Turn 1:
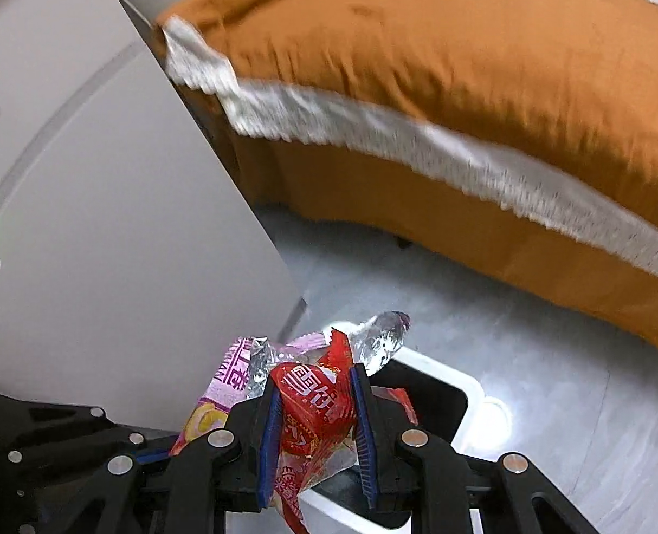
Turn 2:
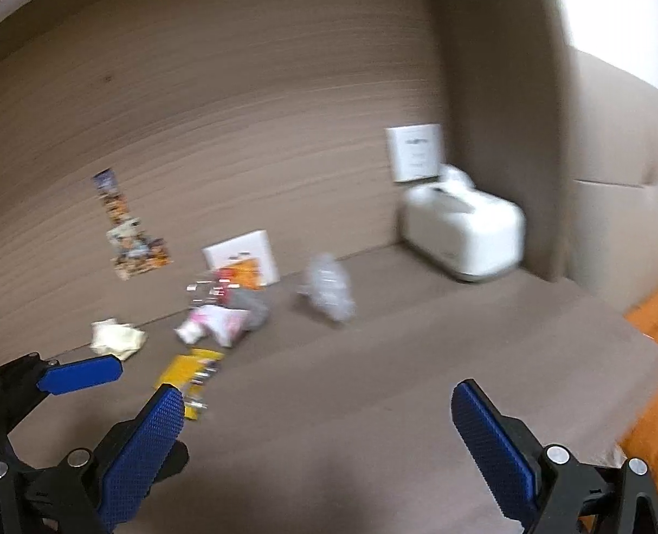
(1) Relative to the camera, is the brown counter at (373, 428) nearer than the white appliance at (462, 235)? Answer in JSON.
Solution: {"answer": true}
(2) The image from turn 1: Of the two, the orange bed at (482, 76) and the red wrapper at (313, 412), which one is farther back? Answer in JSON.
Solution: {"answer": "orange bed"}
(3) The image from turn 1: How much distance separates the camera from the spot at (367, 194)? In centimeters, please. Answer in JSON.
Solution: {"answer_cm": 56.5}
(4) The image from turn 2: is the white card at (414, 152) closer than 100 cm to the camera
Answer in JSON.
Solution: {"answer": true}
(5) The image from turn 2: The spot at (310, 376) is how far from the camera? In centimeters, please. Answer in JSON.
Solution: {"answer_cm": 32.2}
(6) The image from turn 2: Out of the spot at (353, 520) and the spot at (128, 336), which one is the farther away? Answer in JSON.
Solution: {"answer": "spot at (128, 336)"}
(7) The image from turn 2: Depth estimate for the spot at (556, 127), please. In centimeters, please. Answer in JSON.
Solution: {"answer_cm": 29.2}
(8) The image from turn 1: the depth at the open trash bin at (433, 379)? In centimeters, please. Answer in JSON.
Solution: {"answer_cm": 35.1}
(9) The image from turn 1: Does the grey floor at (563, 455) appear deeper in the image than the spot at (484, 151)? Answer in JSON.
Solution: {"answer": true}
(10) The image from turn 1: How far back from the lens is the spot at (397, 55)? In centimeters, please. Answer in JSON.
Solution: {"answer_cm": 32.1}
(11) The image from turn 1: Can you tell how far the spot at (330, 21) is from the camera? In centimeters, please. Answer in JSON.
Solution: {"answer_cm": 35.9}
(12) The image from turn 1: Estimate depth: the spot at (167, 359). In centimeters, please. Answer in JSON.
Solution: {"answer_cm": 37.2}
